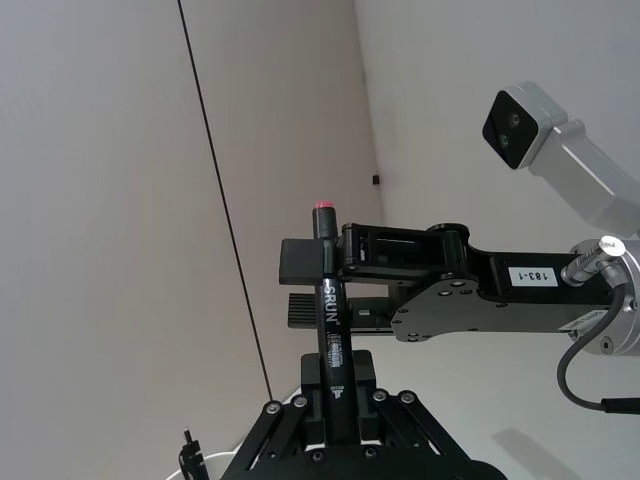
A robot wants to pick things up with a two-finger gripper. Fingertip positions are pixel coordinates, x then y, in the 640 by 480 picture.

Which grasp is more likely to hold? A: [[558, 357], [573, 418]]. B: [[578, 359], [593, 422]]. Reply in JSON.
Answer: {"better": "A", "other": "finger_hits_object"}

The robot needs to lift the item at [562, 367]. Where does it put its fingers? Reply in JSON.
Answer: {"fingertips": [[527, 370], [595, 382]]}

